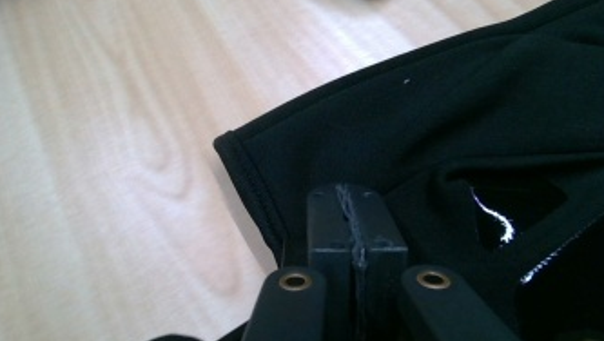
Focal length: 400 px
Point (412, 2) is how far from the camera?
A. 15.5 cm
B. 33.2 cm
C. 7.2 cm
A.
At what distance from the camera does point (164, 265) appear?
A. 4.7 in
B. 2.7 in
A.
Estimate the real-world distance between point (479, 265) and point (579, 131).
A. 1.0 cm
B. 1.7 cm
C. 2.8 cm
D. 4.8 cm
D.
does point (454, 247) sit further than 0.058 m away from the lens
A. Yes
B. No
A.
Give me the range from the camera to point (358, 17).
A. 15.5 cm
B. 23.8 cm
A.
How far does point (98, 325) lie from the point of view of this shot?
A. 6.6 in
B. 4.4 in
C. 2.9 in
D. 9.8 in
B.
